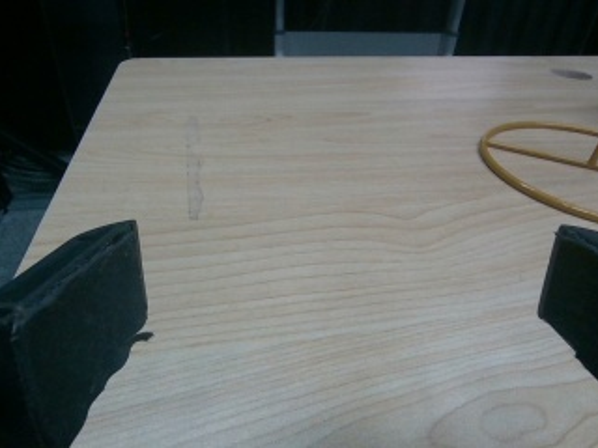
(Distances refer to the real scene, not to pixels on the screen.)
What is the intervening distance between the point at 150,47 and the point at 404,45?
44.60 inches

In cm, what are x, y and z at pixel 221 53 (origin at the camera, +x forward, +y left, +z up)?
(159.5, 30.4, 67.2)

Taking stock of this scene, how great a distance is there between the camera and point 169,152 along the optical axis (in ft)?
0.97

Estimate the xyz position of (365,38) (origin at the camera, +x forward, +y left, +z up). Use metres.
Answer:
(1.723, -0.284, 0.793)

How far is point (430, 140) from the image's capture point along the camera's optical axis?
0.33 m

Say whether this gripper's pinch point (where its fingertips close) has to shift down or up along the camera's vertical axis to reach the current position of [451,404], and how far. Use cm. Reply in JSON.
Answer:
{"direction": "down", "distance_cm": 5.7}

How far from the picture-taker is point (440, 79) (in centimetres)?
47.1

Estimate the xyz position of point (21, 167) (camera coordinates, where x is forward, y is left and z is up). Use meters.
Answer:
(1.361, 0.927, 0.191)

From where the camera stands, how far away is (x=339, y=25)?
5.877ft

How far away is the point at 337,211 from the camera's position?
0.24 m

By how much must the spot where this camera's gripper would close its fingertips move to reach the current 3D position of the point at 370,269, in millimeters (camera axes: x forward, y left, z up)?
(88, -24, -15)

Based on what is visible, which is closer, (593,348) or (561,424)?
(593,348)

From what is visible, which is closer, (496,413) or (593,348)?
(593,348)

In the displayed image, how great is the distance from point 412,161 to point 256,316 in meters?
0.18

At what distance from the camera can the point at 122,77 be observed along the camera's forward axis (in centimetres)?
43.2

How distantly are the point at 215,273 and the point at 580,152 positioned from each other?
305 millimetres

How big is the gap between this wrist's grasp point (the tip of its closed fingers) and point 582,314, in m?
0.06

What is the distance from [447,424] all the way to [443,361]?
0.03m

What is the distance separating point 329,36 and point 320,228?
5.474ft

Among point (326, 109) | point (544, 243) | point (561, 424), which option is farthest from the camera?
point (326, 109)

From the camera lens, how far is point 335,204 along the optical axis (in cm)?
24.8

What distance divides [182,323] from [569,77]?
0.56 metres

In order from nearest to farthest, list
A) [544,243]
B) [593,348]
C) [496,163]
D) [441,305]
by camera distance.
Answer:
[593,348] < [441,305] < [544,243] < [496,163]

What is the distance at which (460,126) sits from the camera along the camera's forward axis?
1.168 feet

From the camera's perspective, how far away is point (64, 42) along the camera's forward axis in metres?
1.16

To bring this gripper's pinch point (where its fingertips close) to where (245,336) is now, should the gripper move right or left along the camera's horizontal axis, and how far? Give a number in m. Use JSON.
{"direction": "left", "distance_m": 0.033}

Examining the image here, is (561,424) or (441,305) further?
(441,305)
